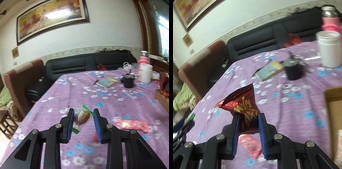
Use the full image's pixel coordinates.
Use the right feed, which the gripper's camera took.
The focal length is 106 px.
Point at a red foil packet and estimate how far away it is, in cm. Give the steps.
Location: (244, 108)
Edge pixels: (233, 91), (250, 133)
Size in pixels = sqrt((250 - 233)**2 + (133 - 91)**2) = 45 px
True size ~ 5.3 cm
Distance from the camera = focal length * true size / size in pixels = 106 * 5.3 / 45 = 12.5 cm
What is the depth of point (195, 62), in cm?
129.0
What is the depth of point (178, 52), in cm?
241.1
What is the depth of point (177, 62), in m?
2.745
